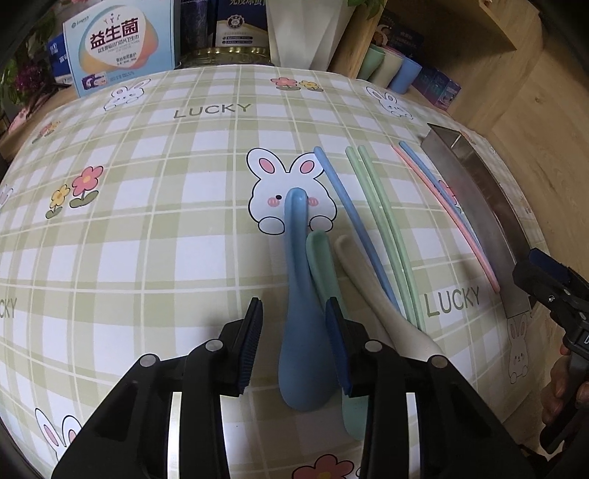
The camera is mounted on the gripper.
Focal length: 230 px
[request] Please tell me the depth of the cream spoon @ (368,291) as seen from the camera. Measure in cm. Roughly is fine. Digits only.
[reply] 15
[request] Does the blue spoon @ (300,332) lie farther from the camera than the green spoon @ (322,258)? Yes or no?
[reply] no
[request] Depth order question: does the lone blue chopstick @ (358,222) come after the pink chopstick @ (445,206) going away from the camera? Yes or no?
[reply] no
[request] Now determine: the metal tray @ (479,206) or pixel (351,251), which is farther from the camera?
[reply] metal tray @ (479,206)
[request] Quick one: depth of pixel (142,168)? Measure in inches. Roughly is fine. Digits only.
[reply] 7
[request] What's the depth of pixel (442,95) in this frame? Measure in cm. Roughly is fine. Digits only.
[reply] 46
